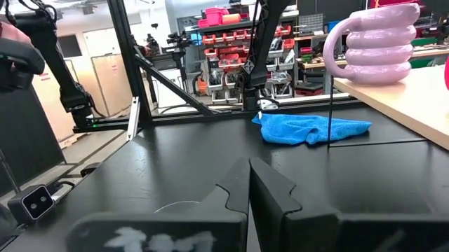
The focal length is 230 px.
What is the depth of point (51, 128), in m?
2.646
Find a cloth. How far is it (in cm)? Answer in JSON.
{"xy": [292, 129], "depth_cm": 54.4}
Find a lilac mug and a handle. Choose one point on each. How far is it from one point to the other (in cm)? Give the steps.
Lilac mug: at (381, 27), depth ≈ 30.5 cm
Handle: at (351, 22), depth ≈ 31.6 cm
Offset across the image ≈ 3.7 cm
Depth offset = 31.6 − 30.5 = 1.1 cm
Total distance = √(offset across the image² + depth offset²) = √(3.7² + 1.1²) = 3.9 cm
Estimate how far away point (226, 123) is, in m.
0.704
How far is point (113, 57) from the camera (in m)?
3.651
